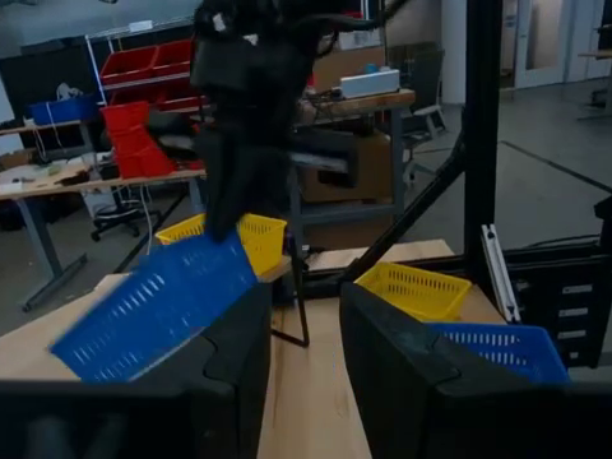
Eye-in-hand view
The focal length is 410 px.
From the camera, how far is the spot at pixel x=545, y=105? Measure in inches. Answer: 229.8 inches.
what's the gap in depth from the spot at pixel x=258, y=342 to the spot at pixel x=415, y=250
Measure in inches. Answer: 30.9 inches.
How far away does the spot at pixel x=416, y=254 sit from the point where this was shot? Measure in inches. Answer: 33.0 inches.
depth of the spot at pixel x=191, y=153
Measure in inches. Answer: 14.9 inches.
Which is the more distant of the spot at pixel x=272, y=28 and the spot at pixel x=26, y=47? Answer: The spot at pixel x=26, y=47.
